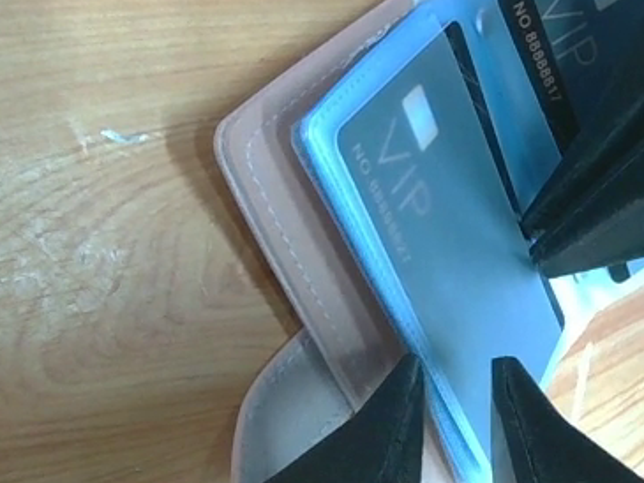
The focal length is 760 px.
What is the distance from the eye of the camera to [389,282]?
0.15 meters

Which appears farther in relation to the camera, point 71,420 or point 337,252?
point 337,252

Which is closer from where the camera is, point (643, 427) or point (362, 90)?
point (362, 90)

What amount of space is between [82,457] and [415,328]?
0.208ft

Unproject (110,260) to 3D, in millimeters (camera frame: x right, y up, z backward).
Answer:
(-31, -3, -125)

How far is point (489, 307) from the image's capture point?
0.547 feet

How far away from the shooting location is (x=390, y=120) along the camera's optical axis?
145mm

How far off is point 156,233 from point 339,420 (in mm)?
52

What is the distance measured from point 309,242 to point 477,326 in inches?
1.80

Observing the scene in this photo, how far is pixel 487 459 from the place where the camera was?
164 millimetres

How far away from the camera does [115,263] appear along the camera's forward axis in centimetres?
12.5

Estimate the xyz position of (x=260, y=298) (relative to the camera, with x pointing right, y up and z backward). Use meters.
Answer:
(-0.010, -0.010, -0.141)

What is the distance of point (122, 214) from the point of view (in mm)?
126

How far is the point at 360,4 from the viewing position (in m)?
0.15

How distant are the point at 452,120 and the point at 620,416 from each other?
0.395 feet

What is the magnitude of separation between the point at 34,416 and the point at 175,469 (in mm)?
25

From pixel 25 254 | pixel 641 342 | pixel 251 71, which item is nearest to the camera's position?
pixel 25 254

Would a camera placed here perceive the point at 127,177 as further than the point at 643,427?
No

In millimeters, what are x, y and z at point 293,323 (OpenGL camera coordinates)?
(-5, -15, -146)

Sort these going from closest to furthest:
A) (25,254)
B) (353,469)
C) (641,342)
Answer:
(353,469), (25,254), (641,342)

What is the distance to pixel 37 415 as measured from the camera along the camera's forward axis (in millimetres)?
118

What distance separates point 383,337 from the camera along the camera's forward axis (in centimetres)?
15.3

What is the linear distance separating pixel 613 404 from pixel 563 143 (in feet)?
0.29
